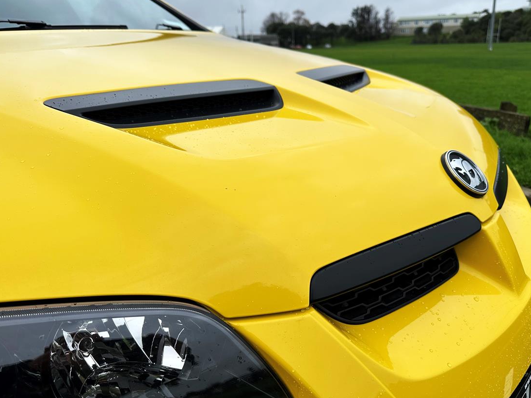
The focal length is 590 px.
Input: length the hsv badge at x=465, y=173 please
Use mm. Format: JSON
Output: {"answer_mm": 90}
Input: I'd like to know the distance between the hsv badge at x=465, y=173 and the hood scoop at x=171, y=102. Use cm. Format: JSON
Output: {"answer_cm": 47.2}
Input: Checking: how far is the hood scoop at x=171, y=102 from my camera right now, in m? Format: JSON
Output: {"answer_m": 0.899}
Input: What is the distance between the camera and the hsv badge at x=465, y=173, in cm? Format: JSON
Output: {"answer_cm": 92.5}
